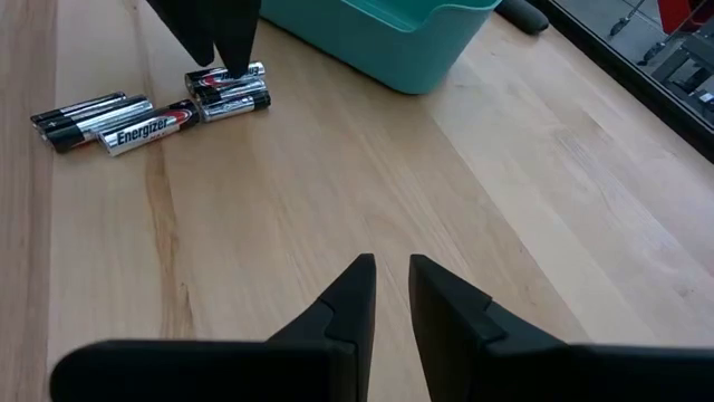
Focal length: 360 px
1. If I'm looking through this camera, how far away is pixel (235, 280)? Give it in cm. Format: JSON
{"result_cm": 16.2}
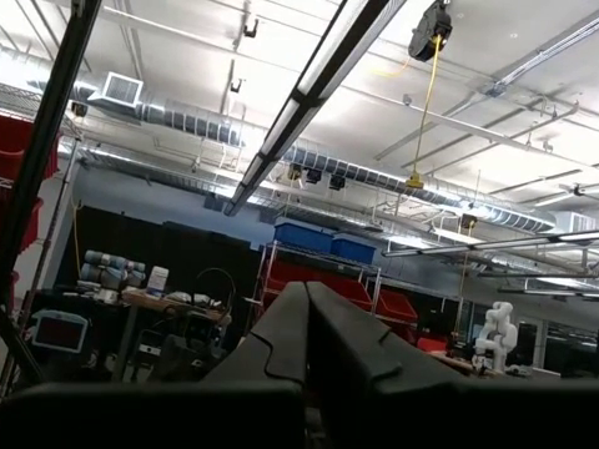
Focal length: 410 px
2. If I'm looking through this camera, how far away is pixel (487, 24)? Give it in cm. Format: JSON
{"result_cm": 253.3}
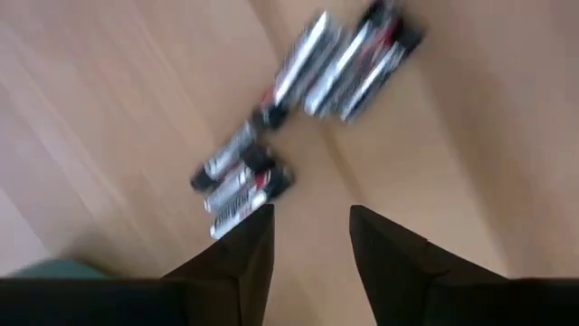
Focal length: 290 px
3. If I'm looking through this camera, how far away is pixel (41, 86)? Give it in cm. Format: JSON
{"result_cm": 15.6}
